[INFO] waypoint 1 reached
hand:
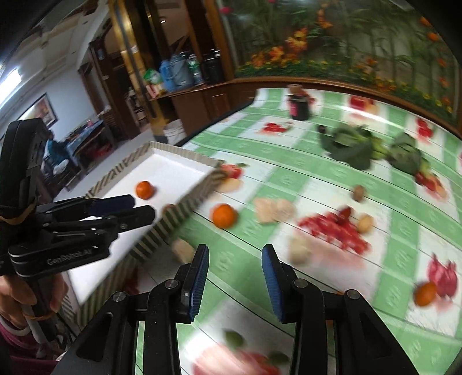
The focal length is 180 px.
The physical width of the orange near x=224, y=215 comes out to 1.3 inches.
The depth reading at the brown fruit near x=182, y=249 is 7.2 inches.
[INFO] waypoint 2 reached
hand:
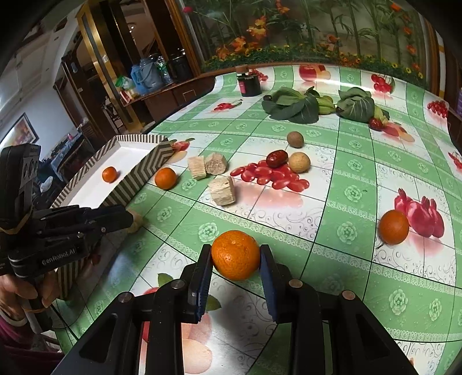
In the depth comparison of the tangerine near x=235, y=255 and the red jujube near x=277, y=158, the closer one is the tangerine.
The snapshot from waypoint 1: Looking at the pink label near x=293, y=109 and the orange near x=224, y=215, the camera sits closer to the orange.
